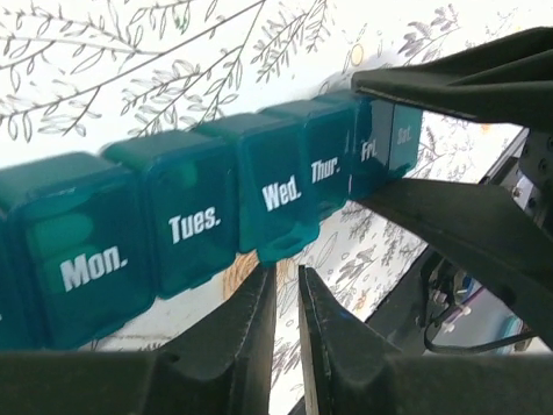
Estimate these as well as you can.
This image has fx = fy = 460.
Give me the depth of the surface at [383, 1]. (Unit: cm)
I'd say 19.6 centimeters.
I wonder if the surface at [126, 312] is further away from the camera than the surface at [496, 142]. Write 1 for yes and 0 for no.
0
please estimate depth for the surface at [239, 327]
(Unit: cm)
Roughly 9.1 centimeters.
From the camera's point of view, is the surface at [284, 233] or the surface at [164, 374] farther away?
I'd go with the surface at [284, 233].
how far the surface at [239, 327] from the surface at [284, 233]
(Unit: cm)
My estimate is 5.4 centimeters.
